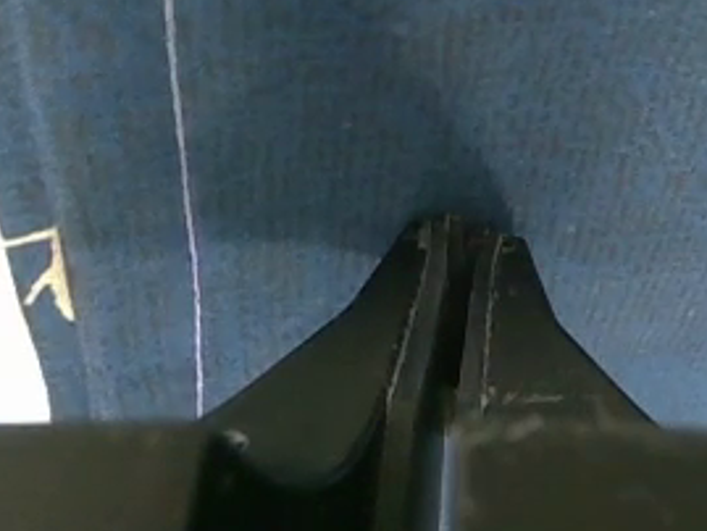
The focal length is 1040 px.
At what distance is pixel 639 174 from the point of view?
141 millimetres

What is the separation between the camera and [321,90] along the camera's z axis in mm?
124

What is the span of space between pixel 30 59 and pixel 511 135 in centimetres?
5.8

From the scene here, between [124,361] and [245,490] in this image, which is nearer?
[245,490]

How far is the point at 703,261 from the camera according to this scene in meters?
0.16

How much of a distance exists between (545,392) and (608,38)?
53mm

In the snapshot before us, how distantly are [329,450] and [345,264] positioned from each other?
2.97 inches

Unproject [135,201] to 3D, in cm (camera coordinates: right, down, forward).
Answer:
(-2.7, -0.8, 13.4)

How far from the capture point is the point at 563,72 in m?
0.12

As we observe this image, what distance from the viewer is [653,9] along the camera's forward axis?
0.390ft

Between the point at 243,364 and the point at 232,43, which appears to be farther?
the point at 243,364

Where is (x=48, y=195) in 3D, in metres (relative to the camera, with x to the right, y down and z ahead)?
(-0.037, -0.009, 0.132)

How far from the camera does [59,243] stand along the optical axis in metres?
0.14

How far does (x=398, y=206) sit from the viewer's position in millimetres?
141

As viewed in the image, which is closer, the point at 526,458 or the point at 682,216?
the point at 526,458

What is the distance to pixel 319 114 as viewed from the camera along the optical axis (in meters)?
0.13

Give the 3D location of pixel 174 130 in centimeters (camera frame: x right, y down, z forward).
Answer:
(-2.1, -1.6, 12.6)

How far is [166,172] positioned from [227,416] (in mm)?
52

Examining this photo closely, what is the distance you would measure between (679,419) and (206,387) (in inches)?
3.52

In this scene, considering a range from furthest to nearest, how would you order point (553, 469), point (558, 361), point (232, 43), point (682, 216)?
point (682, 216) → point (232, 43) → point (558, 361) → point (553, 469)

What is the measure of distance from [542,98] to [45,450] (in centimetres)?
10.1

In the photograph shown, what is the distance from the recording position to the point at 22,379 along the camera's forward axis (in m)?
0.16

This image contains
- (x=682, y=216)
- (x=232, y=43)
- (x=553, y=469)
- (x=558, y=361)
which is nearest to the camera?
(x=553, y=469)
